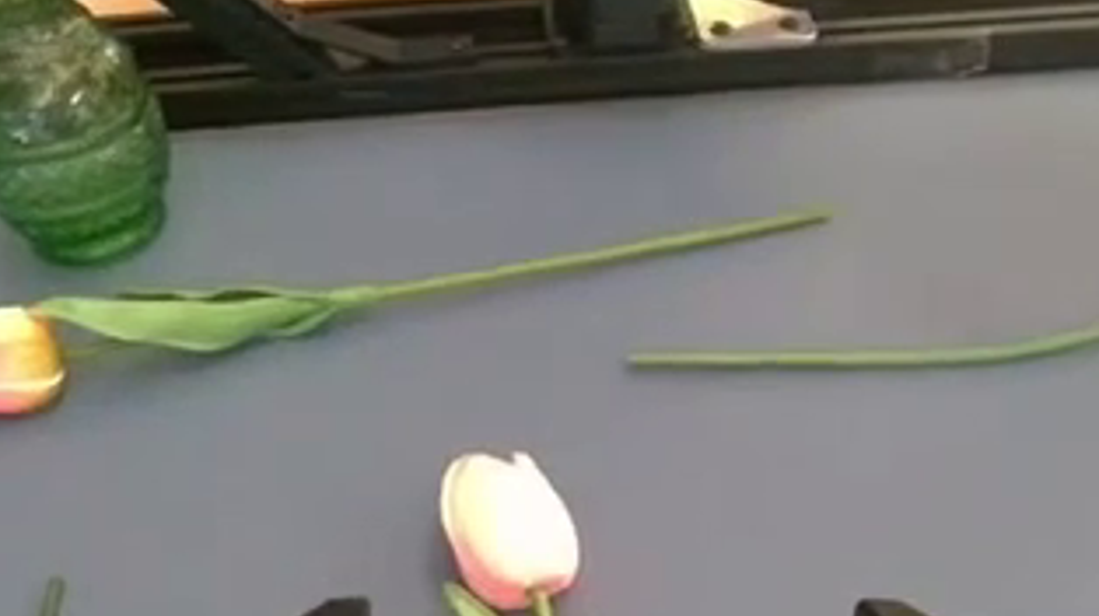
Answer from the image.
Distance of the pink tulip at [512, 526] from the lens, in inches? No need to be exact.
The depth is 13 inches.

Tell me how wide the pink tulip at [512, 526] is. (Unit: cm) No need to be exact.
3 centimeters wide.

